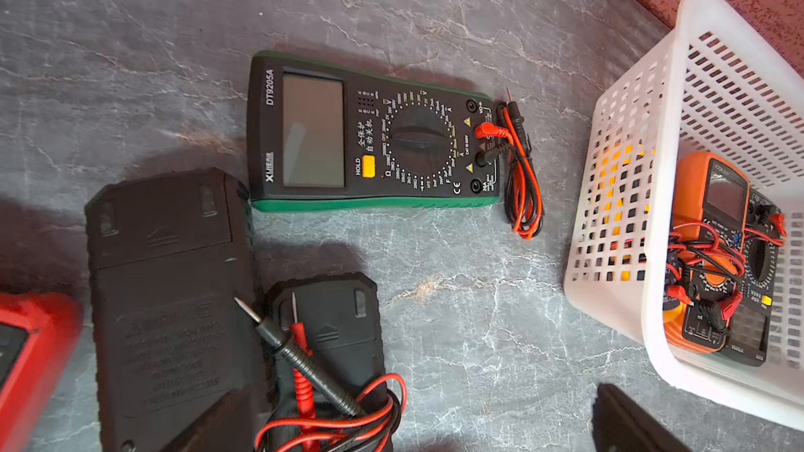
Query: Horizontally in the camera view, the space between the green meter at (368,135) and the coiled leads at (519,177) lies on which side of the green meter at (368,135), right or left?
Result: right
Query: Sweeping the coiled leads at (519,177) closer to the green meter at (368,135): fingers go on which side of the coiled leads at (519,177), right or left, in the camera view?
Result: right
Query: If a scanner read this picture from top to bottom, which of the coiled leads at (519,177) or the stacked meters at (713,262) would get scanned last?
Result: the stacked meters
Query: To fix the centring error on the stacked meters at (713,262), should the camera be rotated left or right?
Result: right
